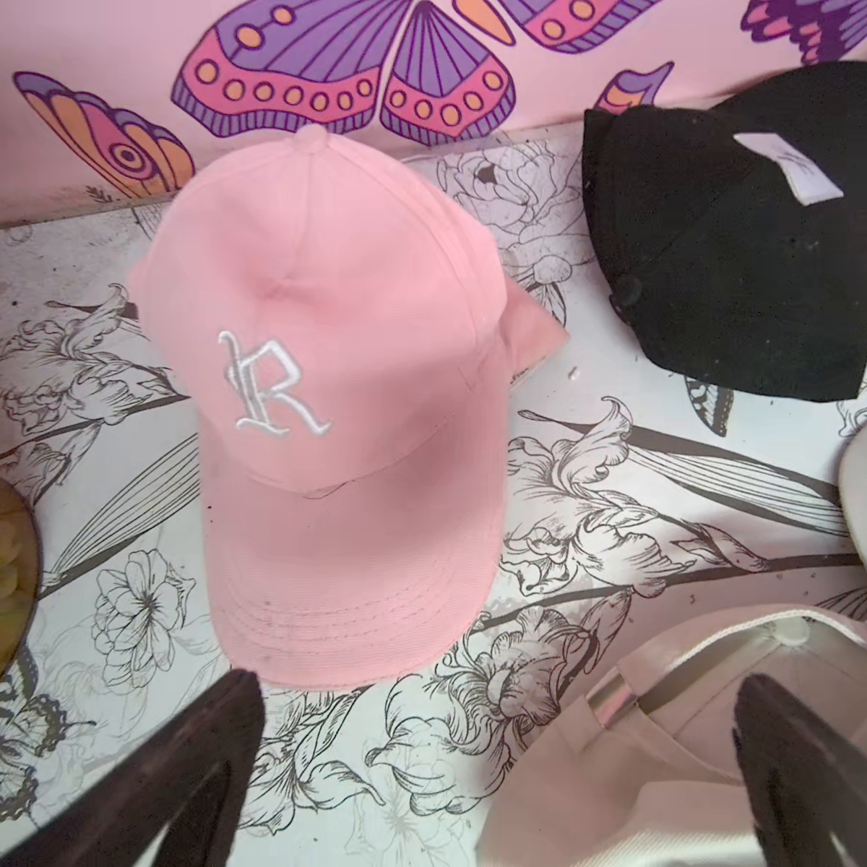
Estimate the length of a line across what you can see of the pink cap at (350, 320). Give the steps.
Physical size ~ 21.8 cm
Edges: (303, 128), (433, 659)
Apparent size = sqrt((433 - 303)**2 + (659 - 128)**2) = 547 px
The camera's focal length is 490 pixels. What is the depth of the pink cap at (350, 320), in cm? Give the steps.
Distance = focal length * physical size / apparent size = 490 * 21.8 / 547 = 19.5 cm
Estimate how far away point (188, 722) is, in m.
0.077
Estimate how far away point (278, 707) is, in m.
0.239
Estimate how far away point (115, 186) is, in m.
0.352
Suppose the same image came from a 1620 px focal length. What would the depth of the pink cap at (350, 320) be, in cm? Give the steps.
Distance = focal length * physical size / apparent size = 1620 * 21.8 / 547 = 64.6 cm
